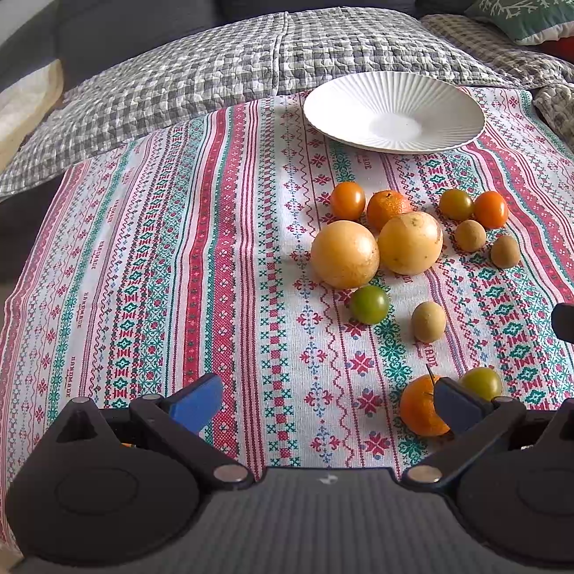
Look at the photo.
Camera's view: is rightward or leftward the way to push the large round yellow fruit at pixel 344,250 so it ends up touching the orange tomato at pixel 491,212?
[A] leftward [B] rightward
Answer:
[B] rightward
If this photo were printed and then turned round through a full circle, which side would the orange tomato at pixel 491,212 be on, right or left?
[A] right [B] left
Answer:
[A] right
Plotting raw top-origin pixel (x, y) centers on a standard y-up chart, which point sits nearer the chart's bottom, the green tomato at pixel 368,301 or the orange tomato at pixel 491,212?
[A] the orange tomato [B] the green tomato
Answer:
[A] the orange tomato
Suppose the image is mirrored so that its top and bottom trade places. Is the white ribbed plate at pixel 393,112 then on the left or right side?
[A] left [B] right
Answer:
[B] right
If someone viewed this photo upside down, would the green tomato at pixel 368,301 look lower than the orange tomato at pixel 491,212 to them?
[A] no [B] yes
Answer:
[A] no
